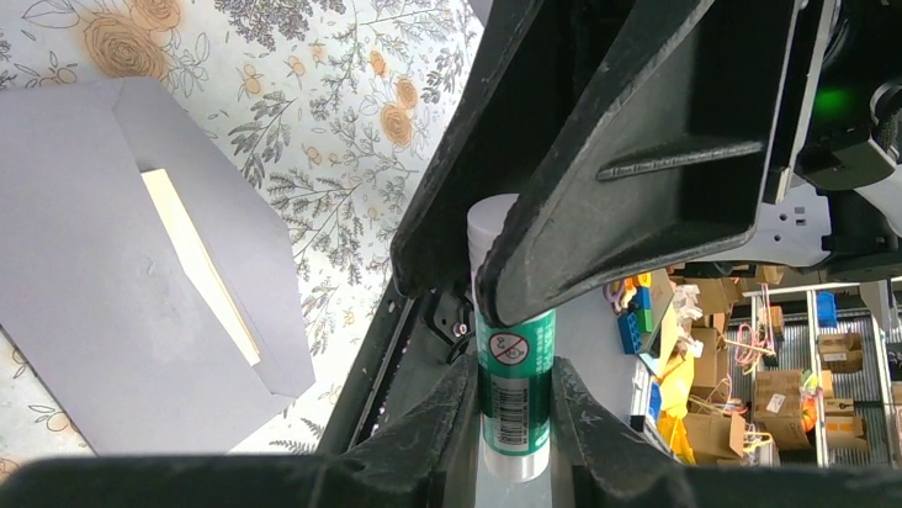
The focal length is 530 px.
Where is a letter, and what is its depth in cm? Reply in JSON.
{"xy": [200, 265], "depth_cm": 32.9}
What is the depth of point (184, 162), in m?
0.327
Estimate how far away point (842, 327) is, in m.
3.913
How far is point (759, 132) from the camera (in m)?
0.123
